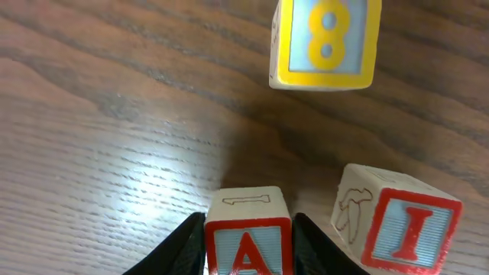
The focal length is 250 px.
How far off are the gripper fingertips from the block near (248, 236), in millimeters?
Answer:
14 millimeters.
